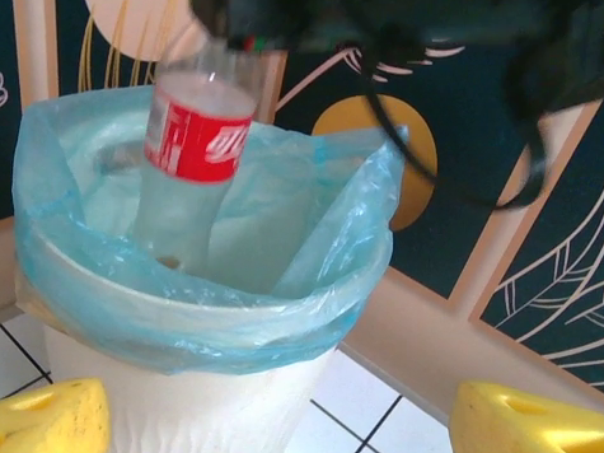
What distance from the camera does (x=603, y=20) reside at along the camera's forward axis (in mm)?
116

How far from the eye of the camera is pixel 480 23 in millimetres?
122

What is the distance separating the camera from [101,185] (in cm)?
42.2

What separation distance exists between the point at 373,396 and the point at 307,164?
32.6 cm

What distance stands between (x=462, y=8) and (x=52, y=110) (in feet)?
1.004

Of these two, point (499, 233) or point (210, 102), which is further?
point (499, 233)

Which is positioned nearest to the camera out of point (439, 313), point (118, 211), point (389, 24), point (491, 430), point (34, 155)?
point (491, 430)

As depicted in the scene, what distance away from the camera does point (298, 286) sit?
0.995 feet

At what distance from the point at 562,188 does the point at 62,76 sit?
0.539m

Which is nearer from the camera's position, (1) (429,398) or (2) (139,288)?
(2) (139,288)

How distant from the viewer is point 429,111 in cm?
56.9

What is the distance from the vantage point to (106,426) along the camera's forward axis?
0.094 meters

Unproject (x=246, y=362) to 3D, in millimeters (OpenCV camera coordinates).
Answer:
(-32, 77, 286)

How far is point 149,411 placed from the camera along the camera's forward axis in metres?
0.311

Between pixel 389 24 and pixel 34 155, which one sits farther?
pixel 34 155

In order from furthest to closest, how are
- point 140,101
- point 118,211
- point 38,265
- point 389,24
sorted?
point 118,211 > point 140,101 > point 38,265 > point 389,24

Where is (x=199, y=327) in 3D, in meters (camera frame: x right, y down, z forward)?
(-0.055, 0.054, 0.264)

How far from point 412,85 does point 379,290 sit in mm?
271

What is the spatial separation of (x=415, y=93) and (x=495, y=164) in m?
0.117

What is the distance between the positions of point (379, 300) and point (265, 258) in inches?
11.14

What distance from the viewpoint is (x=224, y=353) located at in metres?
0.276

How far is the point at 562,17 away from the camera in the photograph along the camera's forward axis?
113 mm

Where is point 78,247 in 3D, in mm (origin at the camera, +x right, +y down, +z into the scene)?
(-122, 11, 267)
